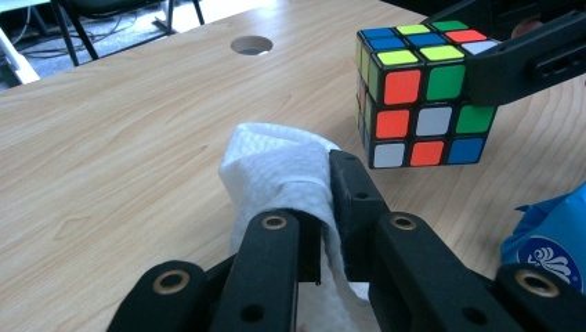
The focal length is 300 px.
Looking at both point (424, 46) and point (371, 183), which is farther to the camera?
point (424, 46)

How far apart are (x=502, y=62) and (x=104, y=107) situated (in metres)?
0.292

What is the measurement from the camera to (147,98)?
10.91 inches

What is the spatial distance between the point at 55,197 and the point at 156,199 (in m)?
0.068

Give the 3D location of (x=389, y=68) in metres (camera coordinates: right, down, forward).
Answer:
(0.039, -0.040, 0.121)

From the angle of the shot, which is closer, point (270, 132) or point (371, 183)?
point (371, 183)

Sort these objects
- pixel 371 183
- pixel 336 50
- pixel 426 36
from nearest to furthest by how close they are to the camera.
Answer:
1. pixel 371 183
2. pixel 426 36
3. pixel 336 50

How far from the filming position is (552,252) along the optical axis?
14.0 cm

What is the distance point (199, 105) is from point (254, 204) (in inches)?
7.86

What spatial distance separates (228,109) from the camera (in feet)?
0.886

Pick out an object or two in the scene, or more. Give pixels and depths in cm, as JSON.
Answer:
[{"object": "wipe", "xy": [277, 172], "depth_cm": 9.6}, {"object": "cube", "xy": [416, 97], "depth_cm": 12.9}]

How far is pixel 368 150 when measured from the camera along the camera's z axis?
0.502ft

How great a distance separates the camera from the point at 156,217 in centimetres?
19.3

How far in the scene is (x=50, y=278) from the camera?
16.5 centimetres

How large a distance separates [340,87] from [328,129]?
0.066 m

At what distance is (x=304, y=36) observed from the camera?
37.3 cm

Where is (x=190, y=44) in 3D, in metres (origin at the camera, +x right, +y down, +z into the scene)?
(-0.121, -0.142, 0.350)

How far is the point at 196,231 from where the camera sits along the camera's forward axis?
0.614 feet
